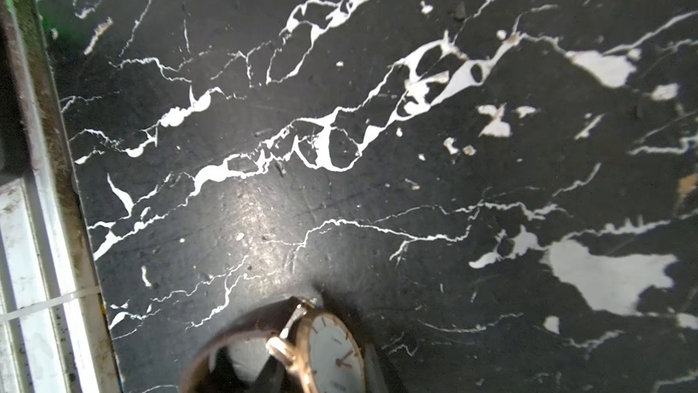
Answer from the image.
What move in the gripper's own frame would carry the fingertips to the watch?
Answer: 1.1 centimetres to the left, 1.6 centimetres up and 0.5 centimetres back to reach the watch.
